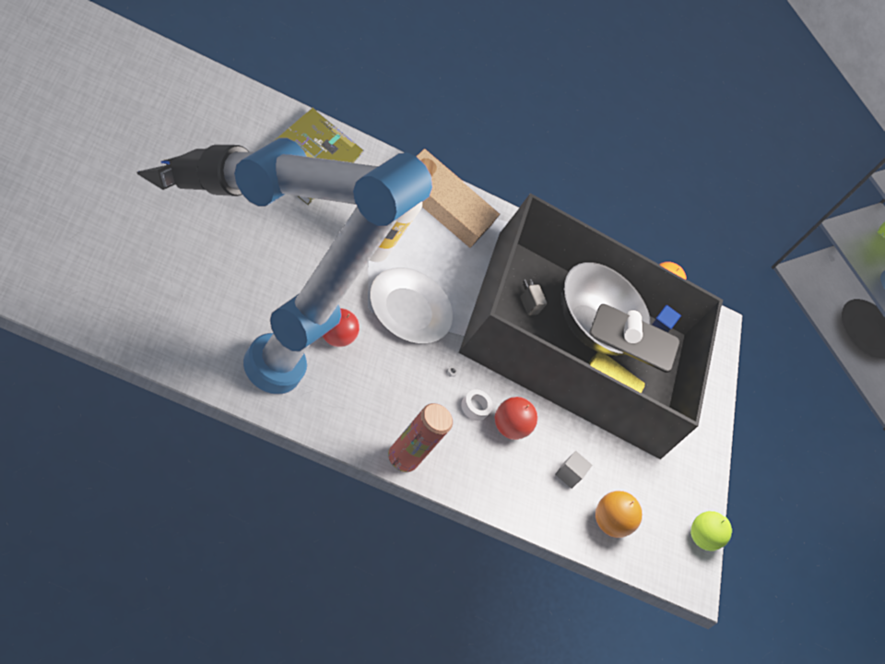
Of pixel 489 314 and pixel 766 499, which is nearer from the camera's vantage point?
pixel 489 314

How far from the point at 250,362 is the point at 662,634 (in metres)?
1.60

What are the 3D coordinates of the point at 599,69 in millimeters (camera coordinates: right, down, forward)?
(473, -789, 4584)

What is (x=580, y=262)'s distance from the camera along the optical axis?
2739 millimetres

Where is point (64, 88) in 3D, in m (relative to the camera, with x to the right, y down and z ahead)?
(-0.618, -0.397, 2.492)

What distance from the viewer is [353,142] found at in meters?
2.69

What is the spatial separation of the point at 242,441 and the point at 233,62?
1.12 metres

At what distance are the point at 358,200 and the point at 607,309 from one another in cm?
74.3

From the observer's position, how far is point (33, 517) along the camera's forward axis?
303.0 centimetres

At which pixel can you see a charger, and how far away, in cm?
[533, 299], 264.1 cm

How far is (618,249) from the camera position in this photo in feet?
8.83

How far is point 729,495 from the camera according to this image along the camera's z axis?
387.4 centimetres

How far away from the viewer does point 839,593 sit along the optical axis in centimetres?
385.5

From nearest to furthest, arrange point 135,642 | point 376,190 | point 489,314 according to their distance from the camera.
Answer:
point 376,190 → point 489,314 → point 135,642

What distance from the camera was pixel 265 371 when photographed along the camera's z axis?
231.9 centimetres

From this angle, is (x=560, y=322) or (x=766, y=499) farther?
(x=766, y=499)

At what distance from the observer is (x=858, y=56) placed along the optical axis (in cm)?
507.3

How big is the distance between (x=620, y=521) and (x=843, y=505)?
178.6 cm
